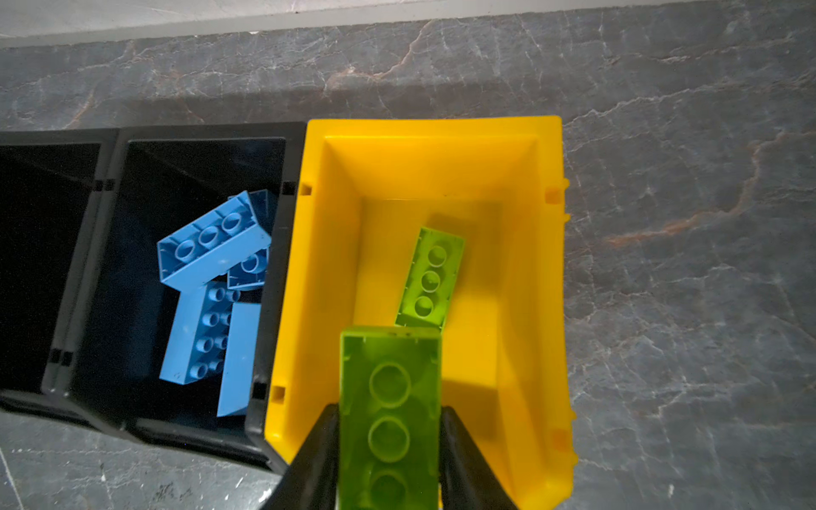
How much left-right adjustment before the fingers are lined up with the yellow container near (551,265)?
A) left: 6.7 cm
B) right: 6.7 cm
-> B) right: 6.7 cm
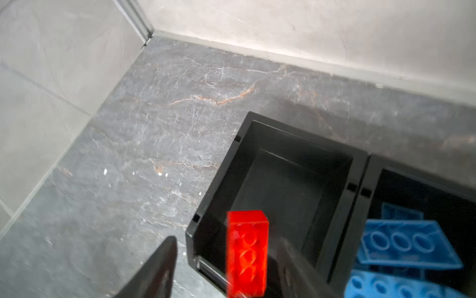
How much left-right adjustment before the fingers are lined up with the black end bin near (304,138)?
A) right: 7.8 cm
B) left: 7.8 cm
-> A) right: 7.8 cm
